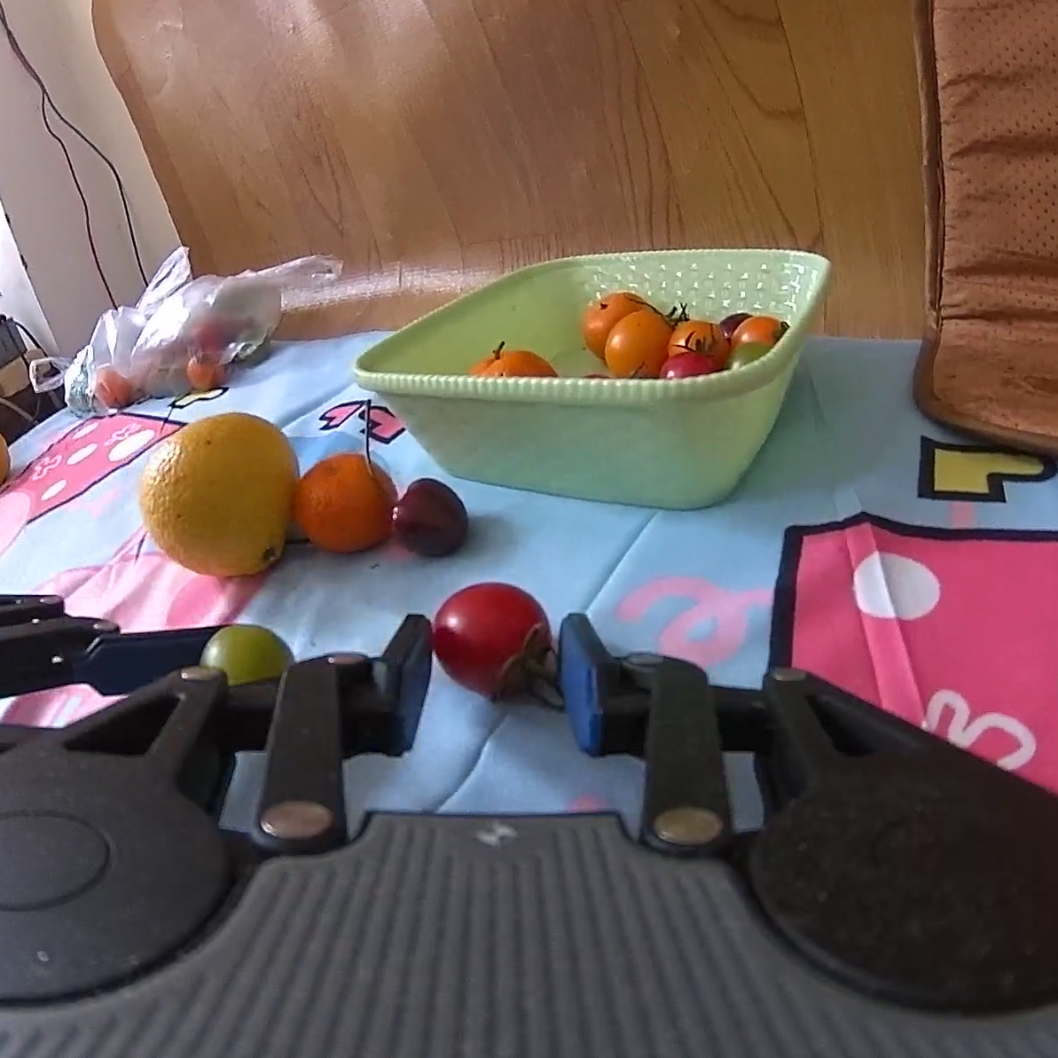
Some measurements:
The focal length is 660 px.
Is the red cherry tomato located at [489, 631] less than 1.1 cm in width?
no
Quick check: is the dark purple fruit located at [430, 515] too wide for fingers that open to 4 cm?
no
To move the red cherry tomato located at [489, 631] onto the spot where the dark purple fruit located at [430, 515] is, which way and how far in camera left/right, up/down and forward/back? Answer in centimetres.
2.0 cm left; 2.0 cm up; 8.3 cm forward
